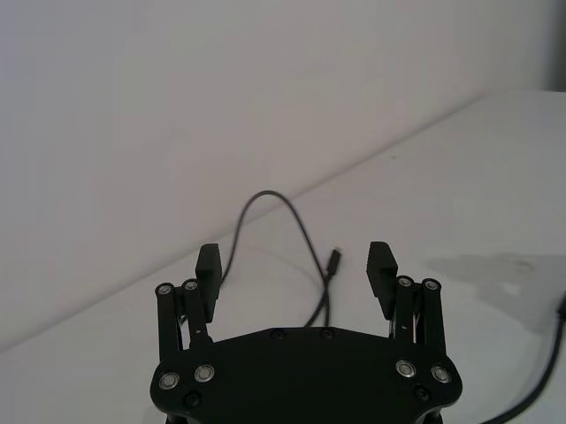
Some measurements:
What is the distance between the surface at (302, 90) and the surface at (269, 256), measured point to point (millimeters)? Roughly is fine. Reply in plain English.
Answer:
237 millimeters or so.
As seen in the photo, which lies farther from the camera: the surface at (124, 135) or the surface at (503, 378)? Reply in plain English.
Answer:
The surface at (124, 135) is the more distant one.
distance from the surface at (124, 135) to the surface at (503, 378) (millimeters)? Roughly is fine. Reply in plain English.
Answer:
Around 409 millimeters.
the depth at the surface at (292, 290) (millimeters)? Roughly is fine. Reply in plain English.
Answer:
It's about 335 millimeters away.
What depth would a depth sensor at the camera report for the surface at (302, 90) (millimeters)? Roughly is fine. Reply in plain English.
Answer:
Looks like 479 millimeters.
